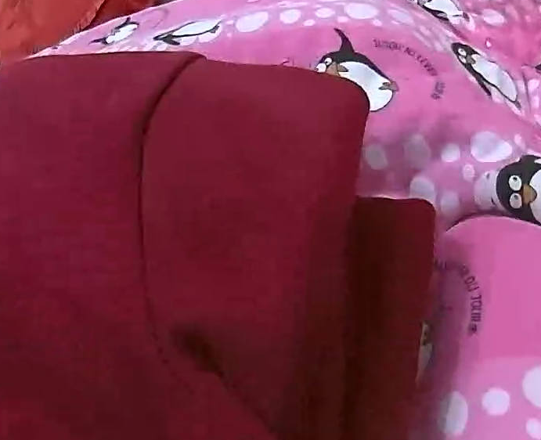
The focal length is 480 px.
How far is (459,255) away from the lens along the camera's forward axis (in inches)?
7.30

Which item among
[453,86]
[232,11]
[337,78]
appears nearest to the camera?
[337,78]

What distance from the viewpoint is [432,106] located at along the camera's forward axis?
21.2cm

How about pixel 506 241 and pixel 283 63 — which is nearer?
pixel 506 241

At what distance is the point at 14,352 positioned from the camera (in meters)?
0.14

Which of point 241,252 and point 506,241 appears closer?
point 241,252

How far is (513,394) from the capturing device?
0.428 ft

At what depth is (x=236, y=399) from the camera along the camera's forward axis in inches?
4.39

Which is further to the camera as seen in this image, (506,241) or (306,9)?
(306,9)

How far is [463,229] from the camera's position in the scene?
195 millimetres

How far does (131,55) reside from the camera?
195 millimetres

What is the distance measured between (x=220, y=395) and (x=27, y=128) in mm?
139

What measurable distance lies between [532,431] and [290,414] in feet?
0.24

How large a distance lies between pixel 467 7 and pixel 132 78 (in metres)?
0.30

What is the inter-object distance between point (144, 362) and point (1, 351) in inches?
2.25

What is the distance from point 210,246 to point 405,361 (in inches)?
2.66

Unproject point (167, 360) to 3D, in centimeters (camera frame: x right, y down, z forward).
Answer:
(-2.7, 3.6, 12.1)

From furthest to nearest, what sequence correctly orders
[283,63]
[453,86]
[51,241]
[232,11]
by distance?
[232,11] > [283,63] > [453,86] > [51,241]

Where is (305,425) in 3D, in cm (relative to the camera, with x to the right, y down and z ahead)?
(0.9, 5.2, 11.5)

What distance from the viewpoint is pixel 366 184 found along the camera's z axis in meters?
0.22

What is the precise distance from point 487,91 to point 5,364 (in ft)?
0.90

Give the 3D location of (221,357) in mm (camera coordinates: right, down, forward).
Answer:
(-12, 35, 120)

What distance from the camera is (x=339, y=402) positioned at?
0.410 ft
